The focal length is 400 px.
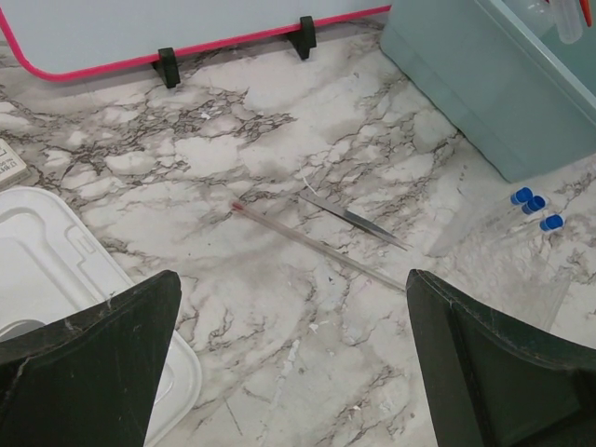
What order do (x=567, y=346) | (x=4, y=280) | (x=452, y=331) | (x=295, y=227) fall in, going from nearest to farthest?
(x=567, y=346)
(x=452, y=331)
(x=4, y=280)
(x=295, y=227)

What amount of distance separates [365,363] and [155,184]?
0.242m

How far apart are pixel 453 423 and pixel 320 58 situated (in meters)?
0.428

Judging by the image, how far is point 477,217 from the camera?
0.445 m

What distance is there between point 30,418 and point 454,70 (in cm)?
45.6

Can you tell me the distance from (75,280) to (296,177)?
0.208 m

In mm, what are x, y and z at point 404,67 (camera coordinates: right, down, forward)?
(127, -185, 474)

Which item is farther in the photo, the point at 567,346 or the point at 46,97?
the point at 46,97

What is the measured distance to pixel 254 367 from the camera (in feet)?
1.077

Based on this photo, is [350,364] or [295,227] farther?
[295,227]

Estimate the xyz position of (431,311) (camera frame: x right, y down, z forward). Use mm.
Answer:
(40, 26, 118)

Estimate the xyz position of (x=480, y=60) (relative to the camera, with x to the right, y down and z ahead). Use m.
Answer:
(0.180, -0.162, 0.391)

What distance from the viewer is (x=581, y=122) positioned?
35.3cm

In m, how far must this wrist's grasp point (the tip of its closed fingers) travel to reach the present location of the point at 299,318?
0.212

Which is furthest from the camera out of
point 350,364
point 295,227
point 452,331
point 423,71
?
point 423,71

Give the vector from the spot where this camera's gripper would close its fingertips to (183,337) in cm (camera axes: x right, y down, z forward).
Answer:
(-8.9, 7.0, 17.2)

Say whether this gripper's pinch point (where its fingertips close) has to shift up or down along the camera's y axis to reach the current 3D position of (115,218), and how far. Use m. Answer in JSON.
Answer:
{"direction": "up", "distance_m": 0.025}

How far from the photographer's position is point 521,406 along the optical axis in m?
0.069

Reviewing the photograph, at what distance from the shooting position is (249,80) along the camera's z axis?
16.50 inches

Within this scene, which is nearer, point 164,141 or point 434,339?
point 434,339

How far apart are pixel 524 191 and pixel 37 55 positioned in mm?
429

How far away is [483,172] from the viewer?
47.0 cm

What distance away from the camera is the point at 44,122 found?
1.138 feet

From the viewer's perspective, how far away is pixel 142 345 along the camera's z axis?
11.5cm

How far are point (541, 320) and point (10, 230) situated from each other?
0.501m

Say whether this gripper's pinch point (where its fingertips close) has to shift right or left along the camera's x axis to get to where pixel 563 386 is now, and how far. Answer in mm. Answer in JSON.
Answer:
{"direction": "right", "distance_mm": 40}

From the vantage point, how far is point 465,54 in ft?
1.310
